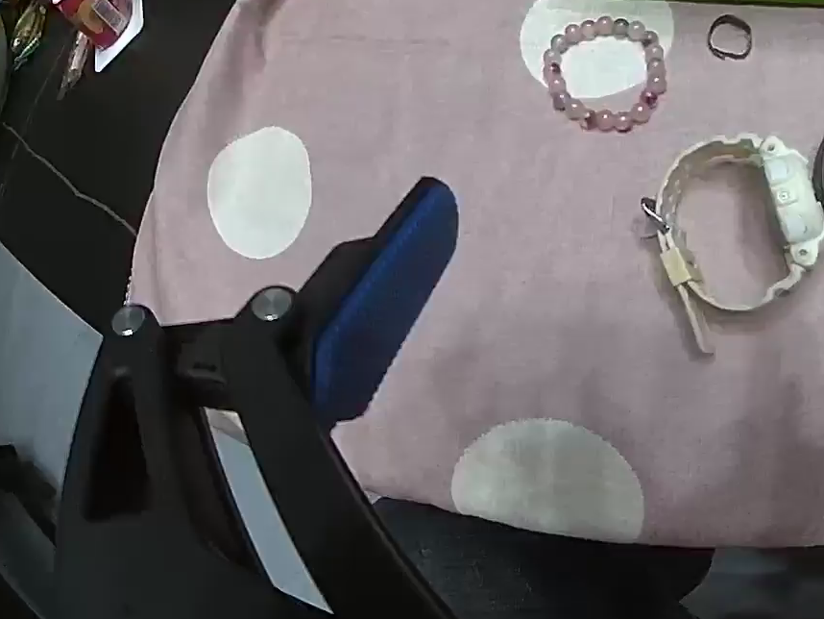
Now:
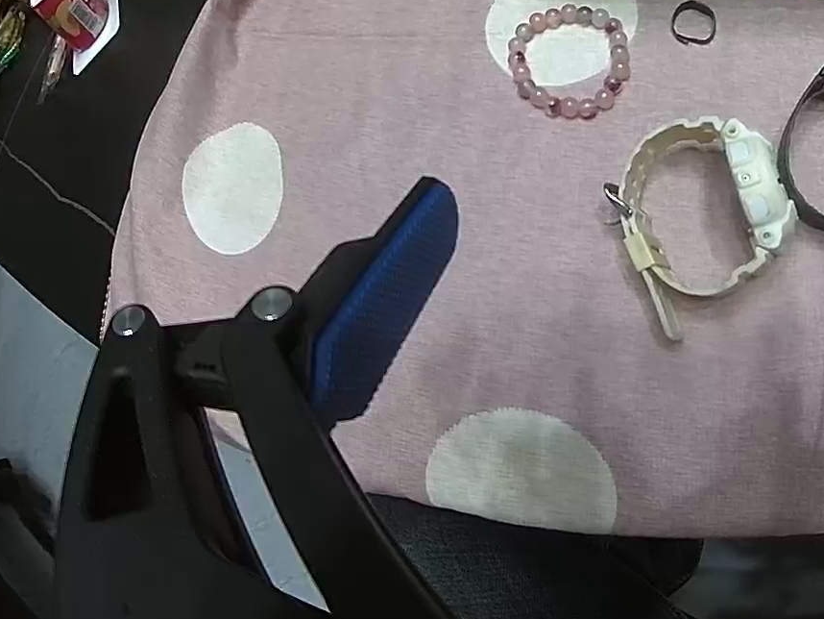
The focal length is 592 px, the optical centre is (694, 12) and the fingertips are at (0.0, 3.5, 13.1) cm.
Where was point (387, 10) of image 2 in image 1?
[418, 17]
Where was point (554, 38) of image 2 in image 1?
[590, 50]
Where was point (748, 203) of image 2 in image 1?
[786, 220]
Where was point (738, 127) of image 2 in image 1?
[776, 144]
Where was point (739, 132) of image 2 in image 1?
[777, 149]
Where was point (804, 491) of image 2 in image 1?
out of view
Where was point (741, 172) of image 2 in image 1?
[779, 189]
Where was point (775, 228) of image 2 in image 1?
[811, 245]
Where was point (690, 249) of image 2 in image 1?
[725, 264]
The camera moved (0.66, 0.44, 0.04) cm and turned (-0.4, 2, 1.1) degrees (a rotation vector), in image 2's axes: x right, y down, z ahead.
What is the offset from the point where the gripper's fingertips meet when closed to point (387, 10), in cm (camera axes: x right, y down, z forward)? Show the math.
In image 1: (418, 17)
Lens distortion: too large to triangulate
Depth by eye ≈ 27.2 cm
Right of the camera ≈ -15.6 cm
Down from the camera ≈ -0.1 cm
From the fingertips = (right, down, depth) − fingertips = (-15.6, -0.1, 27.2) − (0.0, 3.5, 13.1) = (-15.6, -3.6, 14.1) cm
Would closing now pinch that exact spot? no
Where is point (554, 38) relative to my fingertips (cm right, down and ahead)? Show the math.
In image 1: (590, 50)
Lens distortion: too large to triangulate
Depth by eye ≈ 26.1 cm
Right of the camera = (x − centre x) × depth ÷ focal length = (554 − 694) × 26.1 ÷ 592 = -6.2 cm
Down from the camera = (y − centre y) × depth ÷ focal length = (38 − 12) × 26.1 ÷ 592 = 1.1 cm
From the fingertips = (right, down, depth) − fingertips = (-6.2, 1.1, 26.1) − (0.0, 3.5, 13.1) = (-6.2, -2.4, 13.0) cm
Would closing now pinch that exact spot? no
